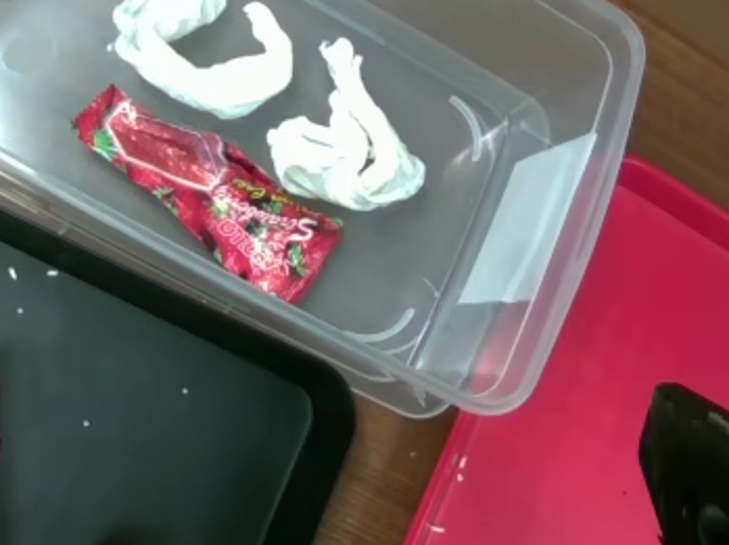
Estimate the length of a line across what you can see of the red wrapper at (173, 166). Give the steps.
Real size ≈ 13.4 cm
Endpoints: (90, 105), (318, 272)
Apparent size = √((318 − 90)² + (272 − 105)²) = 283 px
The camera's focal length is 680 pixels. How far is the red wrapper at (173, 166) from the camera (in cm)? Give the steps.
Depth = focal length × real size / apparent size = 680 × 13.4 / 283 = 32.2 cm
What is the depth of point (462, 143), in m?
0.374
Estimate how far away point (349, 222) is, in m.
0.347
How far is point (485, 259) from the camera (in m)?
0.320
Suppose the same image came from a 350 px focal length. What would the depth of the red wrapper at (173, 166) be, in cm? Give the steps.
Depth = focal length × real size / apparent size = 350 × 13.4 / 283 = 16.6 cm
